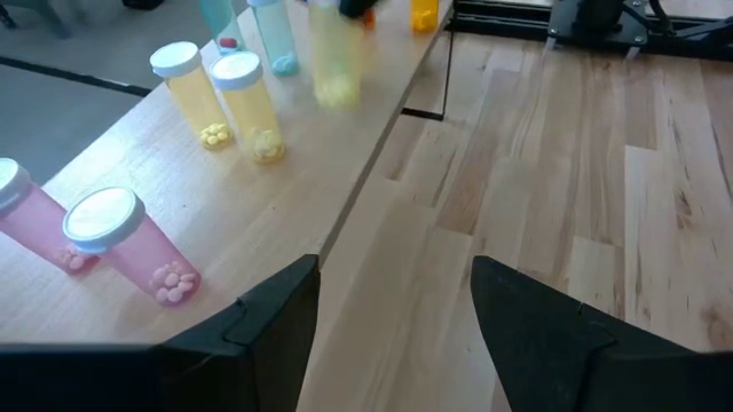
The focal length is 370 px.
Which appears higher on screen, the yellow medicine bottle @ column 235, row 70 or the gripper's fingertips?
In the photo, the yellow medicine bottle @ column 235, row 70 appears higher than the gripper's fingertips.

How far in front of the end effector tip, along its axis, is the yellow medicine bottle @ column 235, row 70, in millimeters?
Something like 107 mm.

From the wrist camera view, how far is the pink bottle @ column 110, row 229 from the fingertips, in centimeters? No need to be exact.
Looks like 11 cm.

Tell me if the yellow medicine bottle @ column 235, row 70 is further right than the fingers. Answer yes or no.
no

